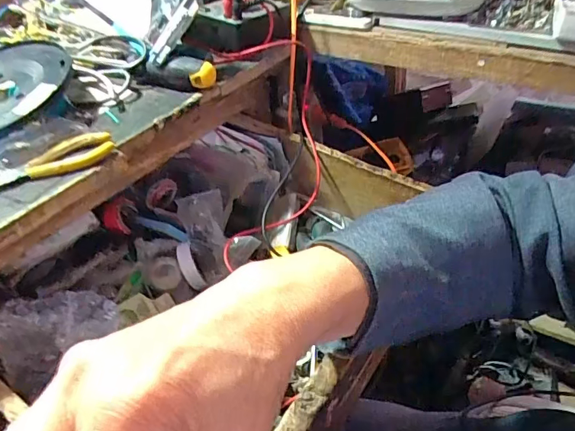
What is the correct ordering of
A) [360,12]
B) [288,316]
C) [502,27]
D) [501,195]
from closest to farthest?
[288,316]
[501,195]
[502,27]
[360,12]

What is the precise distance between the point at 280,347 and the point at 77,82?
404mm

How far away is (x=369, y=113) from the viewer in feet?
3.220

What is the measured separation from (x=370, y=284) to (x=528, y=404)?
1.405 ft

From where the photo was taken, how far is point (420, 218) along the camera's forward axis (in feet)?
0.966

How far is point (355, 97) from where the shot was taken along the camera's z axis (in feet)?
3.043

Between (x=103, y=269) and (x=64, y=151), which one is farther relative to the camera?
(x=103, y=269)

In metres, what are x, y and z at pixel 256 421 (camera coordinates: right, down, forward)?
(-0.012, 0.082, 0.182)

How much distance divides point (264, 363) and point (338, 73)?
0.746m

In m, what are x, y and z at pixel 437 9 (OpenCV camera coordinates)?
(0.165, -0.225, 0.514)

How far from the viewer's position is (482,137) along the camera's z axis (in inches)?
33.66

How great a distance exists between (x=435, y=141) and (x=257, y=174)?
48.6cm

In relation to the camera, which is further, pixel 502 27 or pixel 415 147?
pixel 415 147

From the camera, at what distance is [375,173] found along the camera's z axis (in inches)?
20.18

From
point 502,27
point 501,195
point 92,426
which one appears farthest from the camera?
point 502,27

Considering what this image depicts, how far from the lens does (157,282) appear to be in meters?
0.497

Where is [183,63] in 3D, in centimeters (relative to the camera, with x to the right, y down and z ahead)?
(-10.2, -14.9, 46.3)

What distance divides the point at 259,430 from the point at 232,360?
30mm

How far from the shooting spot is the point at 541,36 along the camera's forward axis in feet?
1.532

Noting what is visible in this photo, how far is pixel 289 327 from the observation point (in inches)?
8.30

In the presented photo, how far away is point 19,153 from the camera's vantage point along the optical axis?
1.257 feet

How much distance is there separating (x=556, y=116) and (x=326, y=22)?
0.503 meters

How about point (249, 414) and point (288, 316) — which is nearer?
point (249, 414)
